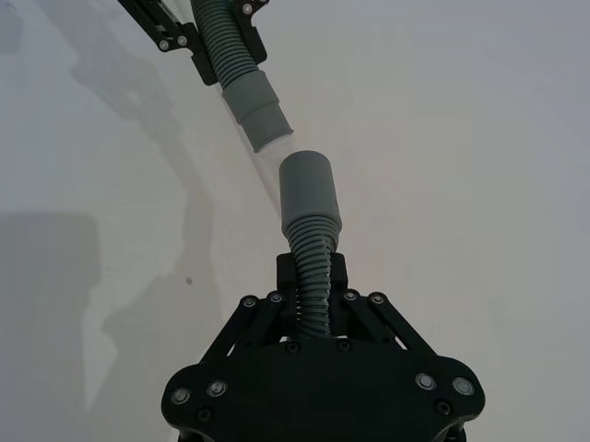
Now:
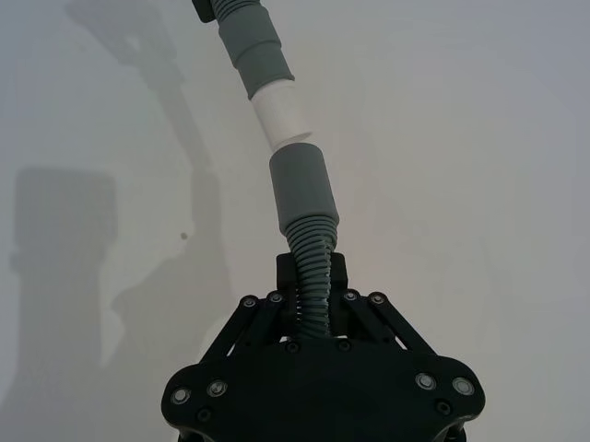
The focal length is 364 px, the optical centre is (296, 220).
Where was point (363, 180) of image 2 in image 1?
[356, 215]
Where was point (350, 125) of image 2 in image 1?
[340, 165]
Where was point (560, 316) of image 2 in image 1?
[556, 336]
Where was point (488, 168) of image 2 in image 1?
[472, 198]
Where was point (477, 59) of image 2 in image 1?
[453, 99]
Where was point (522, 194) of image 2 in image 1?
[506, 221]
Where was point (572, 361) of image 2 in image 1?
[572, 381]
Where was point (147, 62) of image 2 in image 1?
[148, 117]
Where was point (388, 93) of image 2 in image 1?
[374, 133]
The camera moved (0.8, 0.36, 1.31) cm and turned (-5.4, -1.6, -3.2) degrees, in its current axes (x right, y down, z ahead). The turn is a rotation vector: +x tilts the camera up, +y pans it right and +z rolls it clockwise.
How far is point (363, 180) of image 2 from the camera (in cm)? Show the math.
Match in image 1: (356, 215)
Lens distortion: small
With the camera's turn undone = (356, 215) rotated by (5.4, 1.6, 3.2) degrees = (368, 184)
Shift in x = 368 - 363 = 5 px, too small to triangulate
Estimated depth ~ 37.0 cm
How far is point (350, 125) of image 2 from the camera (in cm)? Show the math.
Match in image 1: (340, 165)
Lens distortion: small
With the camera's turn undone = (340, 165) rotated by (5.4, 1.6, 3.2) degrees = (355, 132)
Shift in y = 132 - 125 = 7 px, too small to triangulate
Estimated depth ~ 37.7 cm
